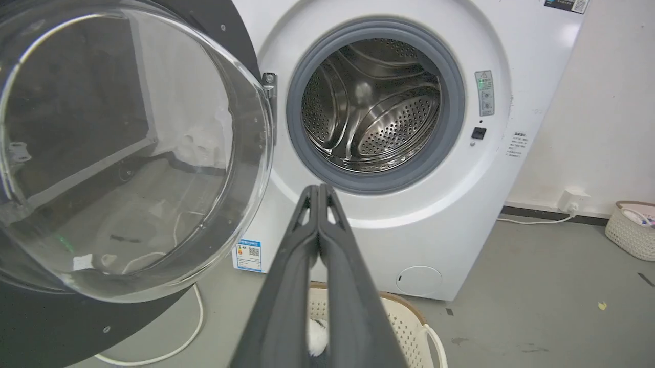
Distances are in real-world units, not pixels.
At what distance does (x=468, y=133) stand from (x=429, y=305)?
0.48 m

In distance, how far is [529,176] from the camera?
101.8 cm

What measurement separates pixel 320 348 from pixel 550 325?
65.8cm

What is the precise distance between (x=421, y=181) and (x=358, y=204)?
5.65 inches

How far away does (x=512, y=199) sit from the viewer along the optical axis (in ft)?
3.50

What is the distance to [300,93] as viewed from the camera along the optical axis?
18.76 inches

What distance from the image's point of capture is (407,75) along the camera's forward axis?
29.65 inches

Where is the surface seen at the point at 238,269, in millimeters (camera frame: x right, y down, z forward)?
(-248, 268, 720)

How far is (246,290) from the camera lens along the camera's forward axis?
0.66 meters

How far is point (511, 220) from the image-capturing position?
106.9 cm

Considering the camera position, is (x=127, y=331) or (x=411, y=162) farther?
(x=411, y=162)

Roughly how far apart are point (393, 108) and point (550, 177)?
2.569 feet

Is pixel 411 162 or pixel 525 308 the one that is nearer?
pixel 411 162

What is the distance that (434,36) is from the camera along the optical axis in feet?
1.35

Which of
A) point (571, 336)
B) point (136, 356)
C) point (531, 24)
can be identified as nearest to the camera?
point (531, 24)

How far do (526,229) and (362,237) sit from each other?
0.88 meters

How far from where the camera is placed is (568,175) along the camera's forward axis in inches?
39.34

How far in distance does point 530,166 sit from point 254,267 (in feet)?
3.67

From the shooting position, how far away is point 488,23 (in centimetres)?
37.7

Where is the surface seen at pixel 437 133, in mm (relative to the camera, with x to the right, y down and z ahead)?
(225, -88, 493)

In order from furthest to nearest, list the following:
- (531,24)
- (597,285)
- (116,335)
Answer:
1. (597,285)
2. (531,24)
3. (116,335)

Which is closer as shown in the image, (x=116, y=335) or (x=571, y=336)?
(x=116, y=335)

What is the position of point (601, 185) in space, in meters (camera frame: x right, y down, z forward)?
(1.183, 0.037, 1.002)
